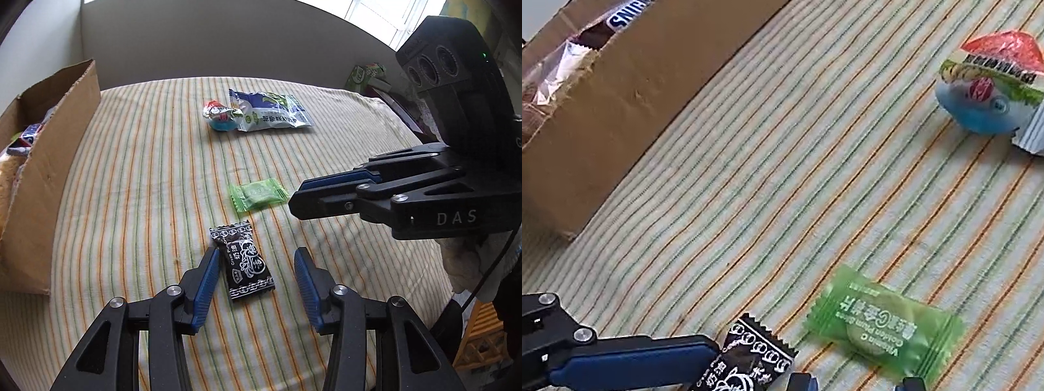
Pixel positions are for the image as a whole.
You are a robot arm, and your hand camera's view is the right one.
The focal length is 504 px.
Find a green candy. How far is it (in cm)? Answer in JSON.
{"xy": [884, 332], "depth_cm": 15.2}
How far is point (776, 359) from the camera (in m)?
0.161
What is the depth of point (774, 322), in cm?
17.1
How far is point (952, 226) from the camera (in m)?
0.162
